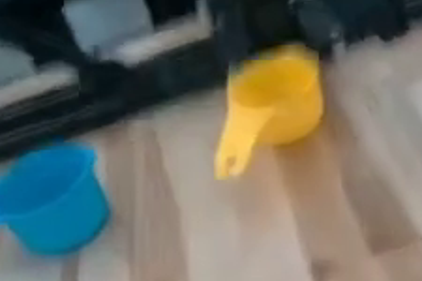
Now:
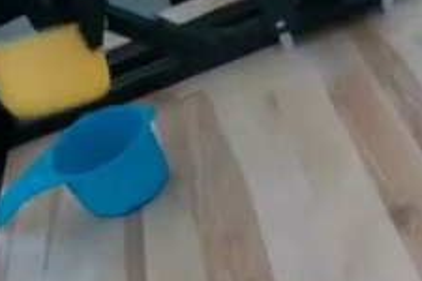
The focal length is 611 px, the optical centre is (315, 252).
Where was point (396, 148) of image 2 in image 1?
[326, 203]
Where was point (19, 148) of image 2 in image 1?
out of view
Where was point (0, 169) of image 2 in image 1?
out of view
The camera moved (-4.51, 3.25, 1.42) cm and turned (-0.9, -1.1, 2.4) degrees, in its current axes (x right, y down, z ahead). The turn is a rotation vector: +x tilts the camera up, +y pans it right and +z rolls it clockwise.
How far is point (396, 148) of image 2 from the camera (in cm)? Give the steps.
In image 1: (326, 203)
Lens distortion: small
Corrected for the turn = (326, 203) rotated by (0.9, 1.1, -2.4) degrees = (335, 193)
Disparity in x = 335 − 396 = -61 px
Pixels from centre = 335 − 315 = 20 px
Depth = (focal length × move right − pixels from centre × move ahead) / disparity = (611 × (-4.51) − 20 × 1.42) / (-61) = (-2755.61 − 28.4) / (-61) = -2784.01 / (-61) = 45.6 cm
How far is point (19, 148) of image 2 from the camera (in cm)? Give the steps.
In image 1: out of view, so can't triangulate
Depth by eye ≈ 61.4 cm
